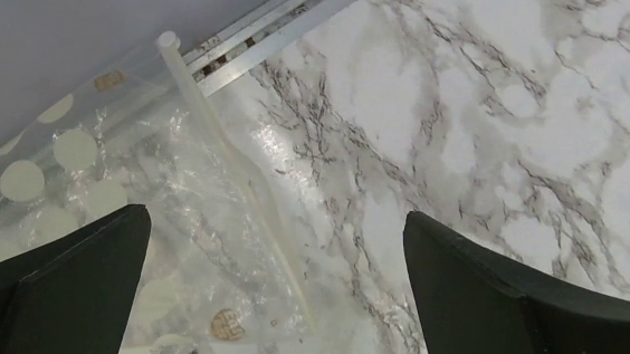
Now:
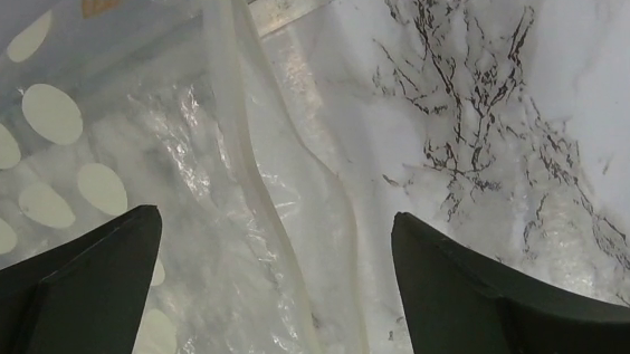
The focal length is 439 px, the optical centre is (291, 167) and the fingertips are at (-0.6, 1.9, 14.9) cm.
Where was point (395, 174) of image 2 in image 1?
[282, 167]
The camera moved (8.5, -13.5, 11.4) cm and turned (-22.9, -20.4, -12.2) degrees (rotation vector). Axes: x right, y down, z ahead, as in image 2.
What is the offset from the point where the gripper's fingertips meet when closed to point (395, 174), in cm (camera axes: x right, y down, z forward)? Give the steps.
In image 1: (282, 167)
Lens distortion: small
Corrected for the turn = (282, 167) rotated by (22.9, 20.4, 12.2) degrees = (473, -9)
Shift in y = -9 − 174 = -183 px
Pixels from centre = -9 − 167 = -176 px
Depth = (focal length × move down − pixels from centre × move ahead) ÷ shift = (439 × (-13.5) − (-176) × 11.4) ÷ (-183) = (-5926.5 − (-2006.4)) ÷ (-183) = -3920.1 ÷ (-183) = 21.4 cm
Right of the camera = (x − centre x) × depth ÷ focal length = (395 − 291) × 21.4 ÷ 439 = 5.1 cm
Down from the camera = (y − centre y) × depth ÷ focal length = (174 − 167) × 21.4 ÷ 439 = 0.3 cm
From the fingertips = (right, down, depth) − fingertips = (5.1, 0.3, 21.4) − (-0.6, 1.9, 14.9) = (5.7, -1.6, 6.5) cm
If I closed now, would that point be between the fingertips? no
